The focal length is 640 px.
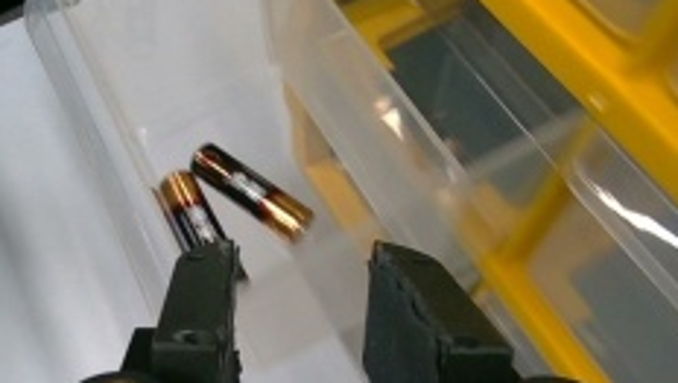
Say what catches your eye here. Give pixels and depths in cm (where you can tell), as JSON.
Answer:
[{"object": "clear plastic drawer", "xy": [124, 71]}, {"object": "yellow organizer", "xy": [644, 100], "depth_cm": 14.4}]

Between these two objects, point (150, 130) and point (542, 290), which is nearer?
point (542, 290)

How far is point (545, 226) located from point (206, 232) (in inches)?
4.31

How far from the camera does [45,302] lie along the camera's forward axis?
1.106ft

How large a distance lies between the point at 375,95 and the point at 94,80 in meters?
0.08

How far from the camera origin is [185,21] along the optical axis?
227 mm

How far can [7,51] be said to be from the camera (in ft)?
1.39

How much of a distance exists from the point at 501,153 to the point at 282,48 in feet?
0.38

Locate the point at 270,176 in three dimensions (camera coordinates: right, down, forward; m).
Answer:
(-0.042, -0.009, 0.384)

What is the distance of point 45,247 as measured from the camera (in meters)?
0.35

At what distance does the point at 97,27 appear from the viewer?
206mm

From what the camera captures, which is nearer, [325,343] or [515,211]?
[515,211]

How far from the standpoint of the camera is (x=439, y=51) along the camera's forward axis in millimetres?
276

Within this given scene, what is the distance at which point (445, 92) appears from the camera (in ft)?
0.88

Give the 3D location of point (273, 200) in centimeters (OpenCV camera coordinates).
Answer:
(-2.4, 0.3, 22.6)

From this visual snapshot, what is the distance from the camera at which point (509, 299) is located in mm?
224

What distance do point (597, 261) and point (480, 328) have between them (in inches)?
4.80

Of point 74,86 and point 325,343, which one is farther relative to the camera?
point 325,343
